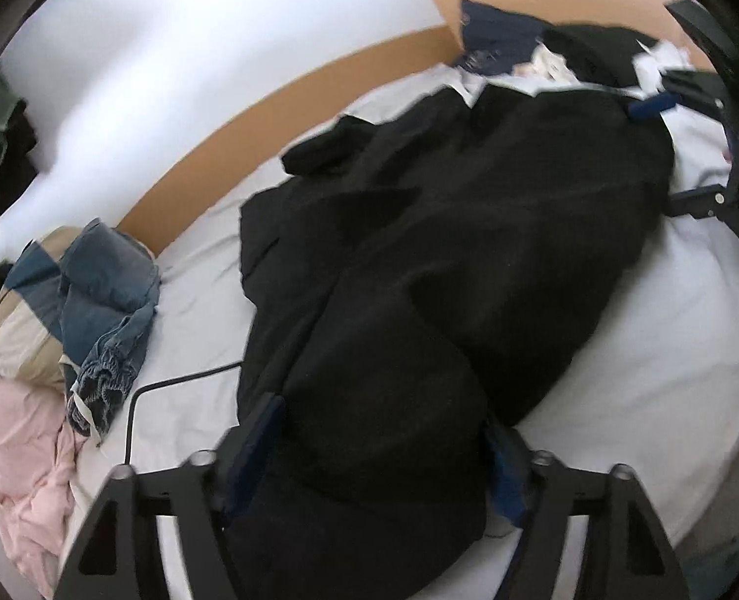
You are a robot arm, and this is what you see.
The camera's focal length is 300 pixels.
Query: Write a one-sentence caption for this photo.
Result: Robot grippers work on a piece of cloth spread over a white surface, with more clothes piled around it.
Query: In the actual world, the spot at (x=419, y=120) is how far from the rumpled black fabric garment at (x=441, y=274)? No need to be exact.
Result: ~22cm.
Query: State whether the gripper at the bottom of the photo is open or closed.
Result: The gripper's two fingers are spread apart, so it looks open.
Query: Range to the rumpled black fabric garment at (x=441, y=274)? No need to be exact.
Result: ~11cm.
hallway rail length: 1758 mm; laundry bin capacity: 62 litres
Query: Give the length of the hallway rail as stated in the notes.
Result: The hallway rail is 1758 mm long.
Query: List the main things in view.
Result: black garment, white sheet, blue denim, pink cloth, tan border, gripper fingers, another gripper at the right
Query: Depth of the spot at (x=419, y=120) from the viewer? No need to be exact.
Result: ~25cm.
